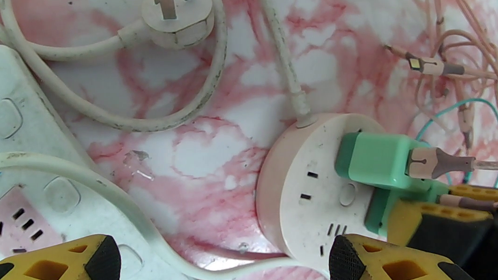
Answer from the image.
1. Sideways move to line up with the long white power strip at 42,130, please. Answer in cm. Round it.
7 centimeters to the left.
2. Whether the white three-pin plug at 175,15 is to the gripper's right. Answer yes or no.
No.
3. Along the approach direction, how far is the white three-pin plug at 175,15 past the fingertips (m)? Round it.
0.08 meters.
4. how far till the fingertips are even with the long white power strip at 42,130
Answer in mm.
41 millimeters.
